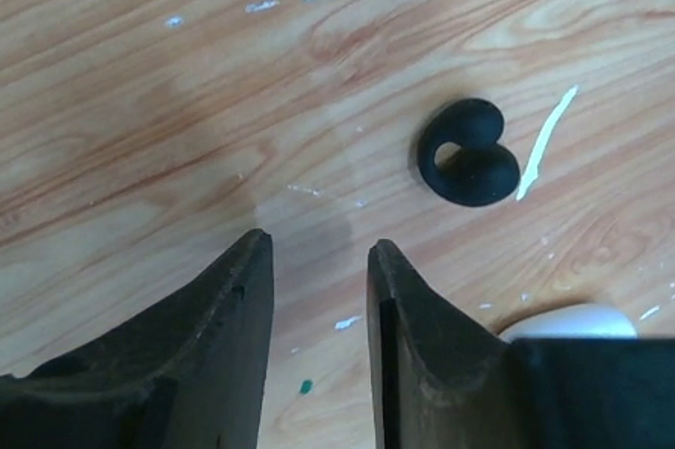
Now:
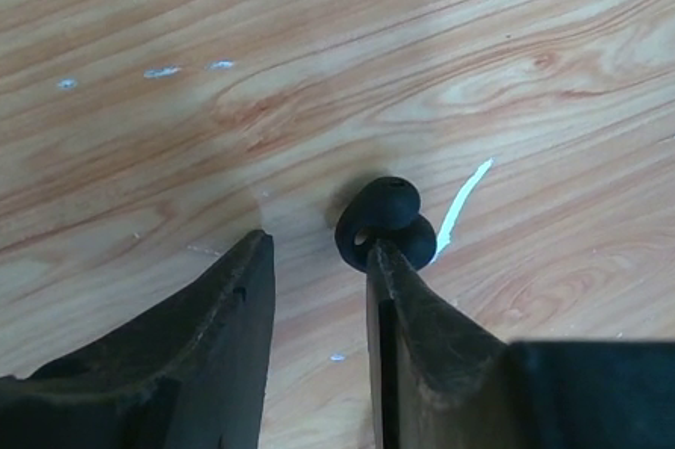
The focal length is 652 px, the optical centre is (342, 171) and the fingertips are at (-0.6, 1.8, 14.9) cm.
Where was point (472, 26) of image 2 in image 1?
out of view
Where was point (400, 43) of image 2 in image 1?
out of view
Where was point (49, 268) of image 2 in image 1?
[161, 210]
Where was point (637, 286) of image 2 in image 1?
out of view
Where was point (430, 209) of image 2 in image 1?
[515, 141]
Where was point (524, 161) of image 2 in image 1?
[609, 87]
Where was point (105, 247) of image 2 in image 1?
[211, 187]
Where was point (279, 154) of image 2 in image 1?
[372, 87]
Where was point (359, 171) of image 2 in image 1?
[448, 103]
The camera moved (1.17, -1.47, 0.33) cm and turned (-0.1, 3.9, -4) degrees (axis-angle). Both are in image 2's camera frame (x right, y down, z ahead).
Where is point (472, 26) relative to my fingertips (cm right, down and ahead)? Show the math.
In image 1: out of view, so can't triangulate
Depth ≈ 13.9 cm
Right of the camera = (x − centre x) × depth / focal length = (472 − 342) × 13.9 / 652 = 2.8 cm
Down from the camera = (y − centre y) × depth / focal length = (26 − 171) × 13.9 / 652 = -3.1 cm
From the fingertips = (right, down, depth) − fingertips = (2.8, -3.1, 13.9) − (-0.6, 1.8, 14.9) = (3.4, -4.9, -1.0) cm
Between the fingers? no
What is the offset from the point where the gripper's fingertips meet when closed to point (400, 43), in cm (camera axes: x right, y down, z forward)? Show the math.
In image 1: out of view, so can't triangulate
Depth ≈ 13.4 cm
Right of the camera = (x − centre x) × depth / focal length = (400 − 342) × 13.4 / 652 = 1.2 cm
Down from the camera = (y − centre y) × depth / focal length = (43 − 171) × 13.4 / 652 = -2.6 cm
From the fingertips = (right, down, depth) − fingertips = (1.2, -2.6, 13.4) − (-0.6, 1.8, 14.9) = (1.8, -4.4, -1.5) cm
Between the fingers? no
